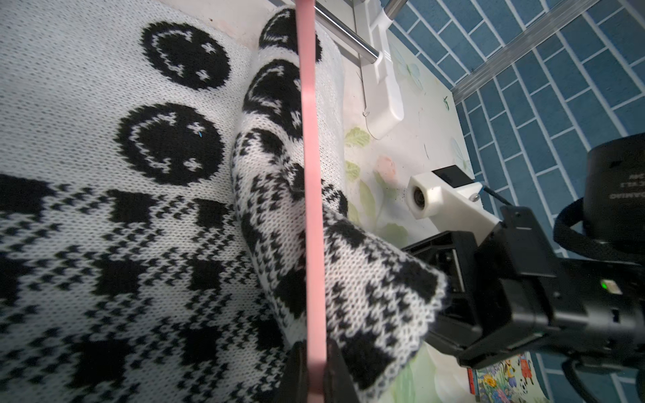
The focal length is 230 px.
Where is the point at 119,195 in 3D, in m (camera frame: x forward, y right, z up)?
(0.124, -0.109, 0.007)

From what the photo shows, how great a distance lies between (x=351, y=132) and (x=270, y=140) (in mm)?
174

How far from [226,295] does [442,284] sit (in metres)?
0.117

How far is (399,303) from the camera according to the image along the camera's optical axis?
83 mm

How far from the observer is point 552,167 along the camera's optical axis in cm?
44.3

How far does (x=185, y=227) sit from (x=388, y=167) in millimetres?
262

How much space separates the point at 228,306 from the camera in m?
0.136

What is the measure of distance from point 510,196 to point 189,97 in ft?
2.017

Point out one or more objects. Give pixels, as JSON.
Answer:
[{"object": "hanger bar", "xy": [311, 140]}]

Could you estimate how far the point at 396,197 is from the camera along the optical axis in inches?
11.87

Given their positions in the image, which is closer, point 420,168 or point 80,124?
point 80,124

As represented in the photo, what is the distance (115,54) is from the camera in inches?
5.70

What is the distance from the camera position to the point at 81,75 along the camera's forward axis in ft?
0.429

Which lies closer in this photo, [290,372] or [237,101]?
[290,372]

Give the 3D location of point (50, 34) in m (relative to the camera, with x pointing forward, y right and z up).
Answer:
(0.127, -0.151, 0.093)

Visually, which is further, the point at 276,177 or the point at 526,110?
the point at 526,110

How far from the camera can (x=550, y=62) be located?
19.06 inches

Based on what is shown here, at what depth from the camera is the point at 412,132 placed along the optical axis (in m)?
0.405
